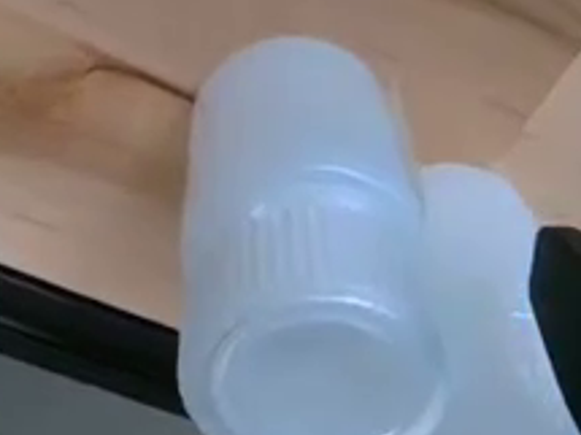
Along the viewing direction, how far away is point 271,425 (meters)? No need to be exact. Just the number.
0.11
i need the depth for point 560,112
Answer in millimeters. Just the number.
158
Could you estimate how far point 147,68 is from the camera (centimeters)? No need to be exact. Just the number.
15
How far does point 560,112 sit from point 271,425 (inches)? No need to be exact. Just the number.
3
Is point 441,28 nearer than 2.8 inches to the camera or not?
no
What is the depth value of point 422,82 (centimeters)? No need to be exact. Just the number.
15
